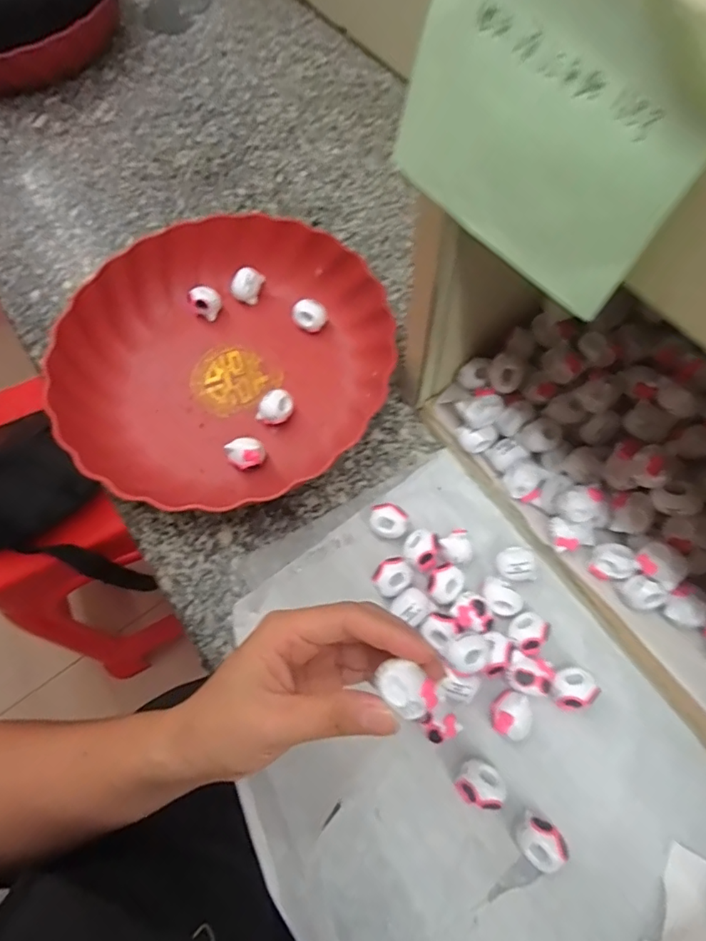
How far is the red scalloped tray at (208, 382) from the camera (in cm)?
39.1
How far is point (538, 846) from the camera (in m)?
0.265
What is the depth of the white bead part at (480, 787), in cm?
28.4
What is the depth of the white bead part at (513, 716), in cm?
29.6
